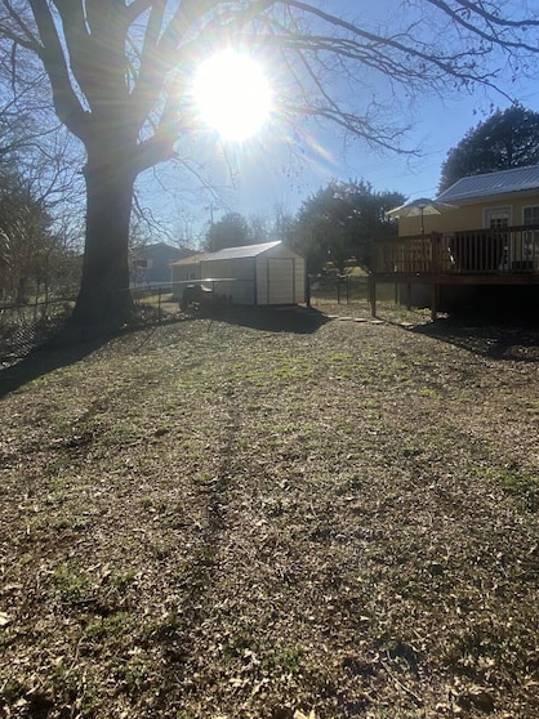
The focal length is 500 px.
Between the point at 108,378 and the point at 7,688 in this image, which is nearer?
the point at 7,688

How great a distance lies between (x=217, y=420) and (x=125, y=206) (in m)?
8.80

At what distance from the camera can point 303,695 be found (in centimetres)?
193

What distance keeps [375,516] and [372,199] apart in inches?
1164

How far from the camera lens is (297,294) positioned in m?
19.0

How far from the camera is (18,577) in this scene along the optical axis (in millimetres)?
2707

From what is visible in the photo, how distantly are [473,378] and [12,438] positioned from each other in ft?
17.9

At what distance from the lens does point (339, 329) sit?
11.5m

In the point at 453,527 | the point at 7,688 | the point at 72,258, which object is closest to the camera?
the point at 7,688

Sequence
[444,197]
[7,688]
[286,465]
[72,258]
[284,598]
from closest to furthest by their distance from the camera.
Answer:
[7,688], [284,598], [286,465], [444,197], [72,258]

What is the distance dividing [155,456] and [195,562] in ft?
5.34

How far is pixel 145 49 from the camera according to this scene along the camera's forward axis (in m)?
11.3

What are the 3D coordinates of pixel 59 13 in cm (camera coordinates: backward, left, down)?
(-1037, 474, -783)

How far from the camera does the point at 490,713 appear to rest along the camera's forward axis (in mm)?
1810

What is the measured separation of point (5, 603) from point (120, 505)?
0.96 meters

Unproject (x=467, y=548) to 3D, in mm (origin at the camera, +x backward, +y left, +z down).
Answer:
(-2764, -1051, 974)

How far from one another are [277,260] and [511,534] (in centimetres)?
1612

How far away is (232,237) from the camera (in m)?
44.9

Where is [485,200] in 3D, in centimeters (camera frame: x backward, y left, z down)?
(-1391, -637, -472)

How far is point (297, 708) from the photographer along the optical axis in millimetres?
1879

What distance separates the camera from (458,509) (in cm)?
315

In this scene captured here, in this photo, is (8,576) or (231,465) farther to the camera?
(231,465)

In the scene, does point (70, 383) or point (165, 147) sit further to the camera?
point (165, 147)
